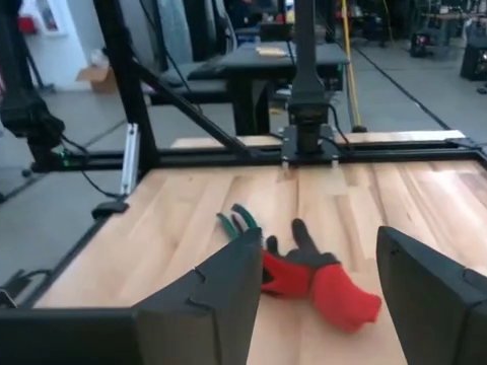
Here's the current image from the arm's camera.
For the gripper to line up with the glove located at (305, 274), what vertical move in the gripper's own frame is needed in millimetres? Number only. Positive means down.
168
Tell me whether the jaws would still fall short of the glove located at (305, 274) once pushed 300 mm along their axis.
Nope.
